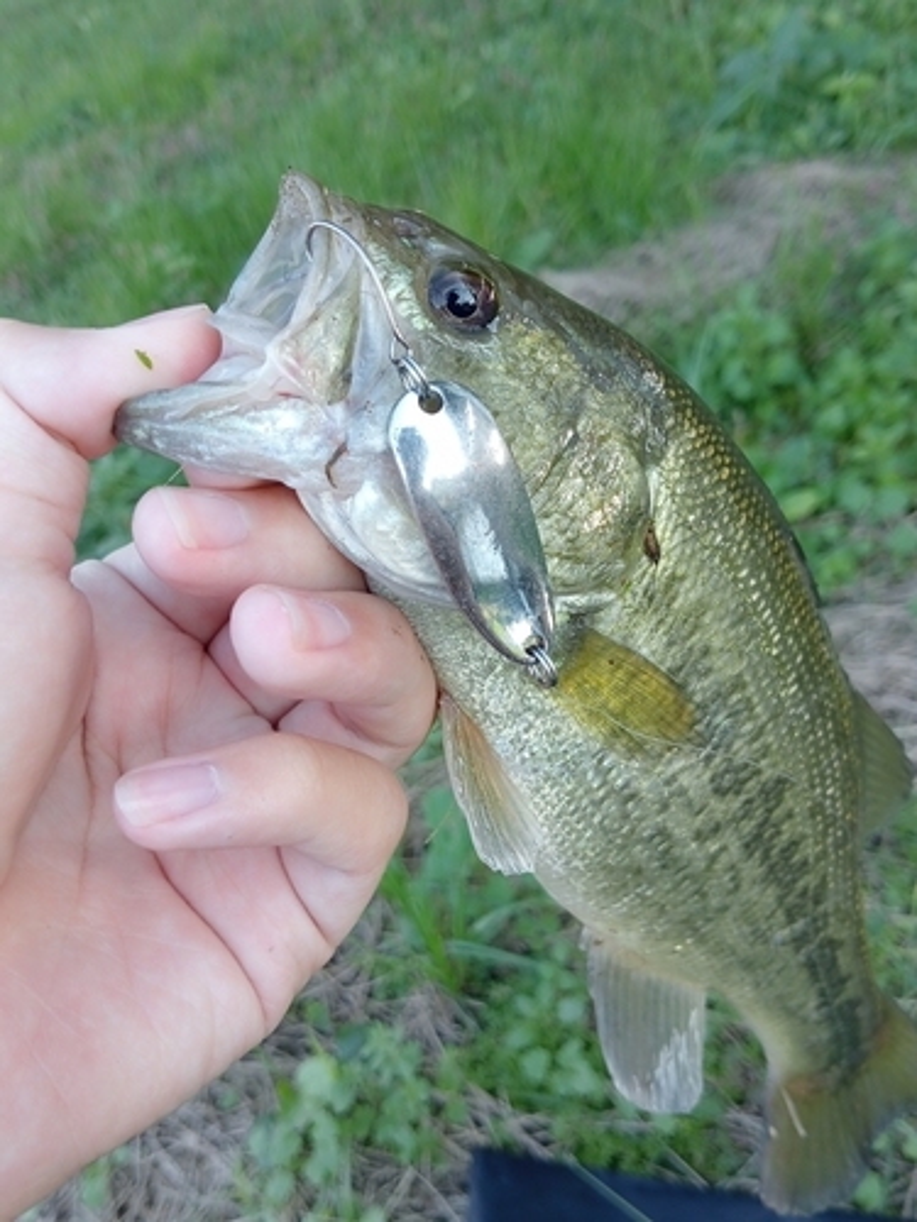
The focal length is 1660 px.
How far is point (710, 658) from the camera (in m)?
0.253
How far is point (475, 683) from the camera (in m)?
0.254
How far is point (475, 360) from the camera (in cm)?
23.4
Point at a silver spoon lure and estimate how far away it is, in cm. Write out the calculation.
Pixel: (468, 499)
Opposite edges: (331, 221), (551, 685)
Apparent size = sqrt((551 - 331)**2 + (685 - 221)**2) = 514 px
Physical size ~ 6.8 cm
Distance = focal length * physical size / apparent size = 1660 * 6.8 / 514 = 22.0 cm
